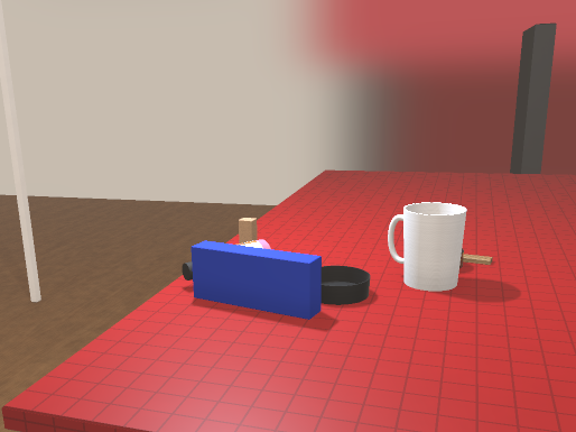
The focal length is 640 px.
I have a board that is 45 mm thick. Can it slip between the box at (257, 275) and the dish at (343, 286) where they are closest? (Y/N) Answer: N
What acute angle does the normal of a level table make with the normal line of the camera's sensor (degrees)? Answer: 77°
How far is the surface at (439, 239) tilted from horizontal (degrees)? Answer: 87°
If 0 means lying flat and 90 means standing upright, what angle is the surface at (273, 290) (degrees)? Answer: 90°
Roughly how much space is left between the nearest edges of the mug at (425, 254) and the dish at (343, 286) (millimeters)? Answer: 70 mm
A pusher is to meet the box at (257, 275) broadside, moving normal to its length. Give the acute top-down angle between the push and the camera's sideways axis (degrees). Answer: 62°
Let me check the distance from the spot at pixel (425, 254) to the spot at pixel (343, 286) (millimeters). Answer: 149 mm
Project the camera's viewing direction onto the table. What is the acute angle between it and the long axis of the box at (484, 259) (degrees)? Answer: 64°
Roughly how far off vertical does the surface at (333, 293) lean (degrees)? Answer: 3°
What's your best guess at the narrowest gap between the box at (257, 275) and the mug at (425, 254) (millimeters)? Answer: 179 mm
